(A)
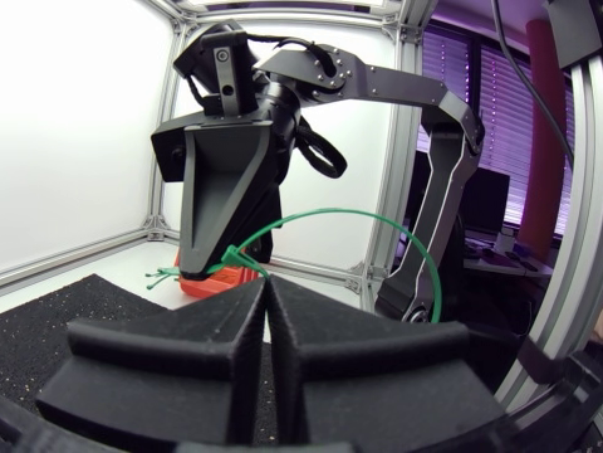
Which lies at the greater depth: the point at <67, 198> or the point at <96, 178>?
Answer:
The point at <96, 178>.
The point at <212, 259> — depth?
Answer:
Roughly 0.107 m.
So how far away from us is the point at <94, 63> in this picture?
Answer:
Roughly 0.481 m.
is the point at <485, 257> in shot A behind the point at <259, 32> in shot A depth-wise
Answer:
Yes.
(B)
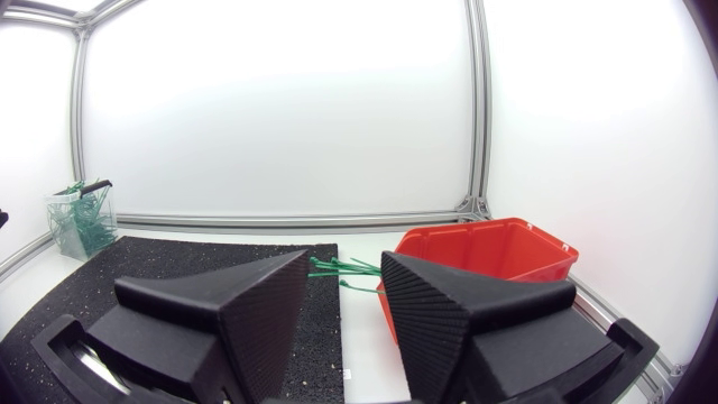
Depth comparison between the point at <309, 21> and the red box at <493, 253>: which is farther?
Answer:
The point at <309, 21>.
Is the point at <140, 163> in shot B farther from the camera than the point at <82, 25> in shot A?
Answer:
Yes.
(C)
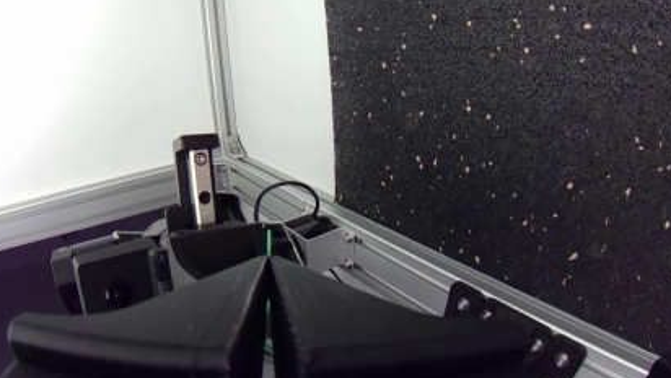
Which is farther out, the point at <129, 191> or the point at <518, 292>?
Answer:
The point at <129, 191>.
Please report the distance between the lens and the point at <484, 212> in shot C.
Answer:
Roughly 0.335 m.
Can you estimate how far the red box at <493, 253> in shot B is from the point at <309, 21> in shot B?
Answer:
Roughly 0.626 m.
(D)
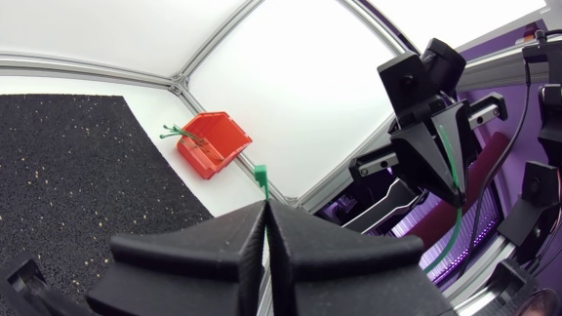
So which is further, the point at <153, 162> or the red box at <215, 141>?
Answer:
The red box at <215, 141>.
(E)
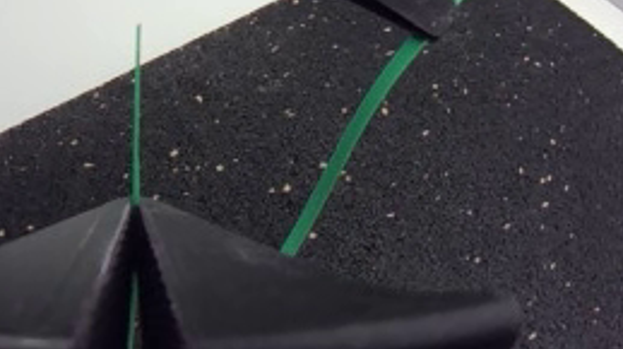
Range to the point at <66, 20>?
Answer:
Roughly 0.475 m.
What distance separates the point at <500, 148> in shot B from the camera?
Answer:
Roughly 0.525 m.
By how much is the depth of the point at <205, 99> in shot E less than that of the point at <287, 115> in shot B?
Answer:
0.166 m.
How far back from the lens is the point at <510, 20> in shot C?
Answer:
Roughly 0.257 m.
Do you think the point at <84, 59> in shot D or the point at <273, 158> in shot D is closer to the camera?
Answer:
The point at <84, 59> in shot D.
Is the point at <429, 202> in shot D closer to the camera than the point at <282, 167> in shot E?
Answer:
No.
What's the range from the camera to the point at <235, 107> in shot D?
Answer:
Roughly 0.831 m.
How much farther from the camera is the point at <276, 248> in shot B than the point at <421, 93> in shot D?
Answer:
0.339 m.
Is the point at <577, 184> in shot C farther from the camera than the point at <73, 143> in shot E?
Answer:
No.
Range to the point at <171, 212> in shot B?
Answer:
Roughly 0.621 m.
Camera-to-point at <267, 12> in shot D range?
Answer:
Roughly 0.741 m.
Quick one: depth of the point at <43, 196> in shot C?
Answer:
Roughly 0.566 m.
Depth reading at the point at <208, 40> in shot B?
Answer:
Roughly 0.512 m.
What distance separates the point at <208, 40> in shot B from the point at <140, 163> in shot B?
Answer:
Roughly 0.409 m.
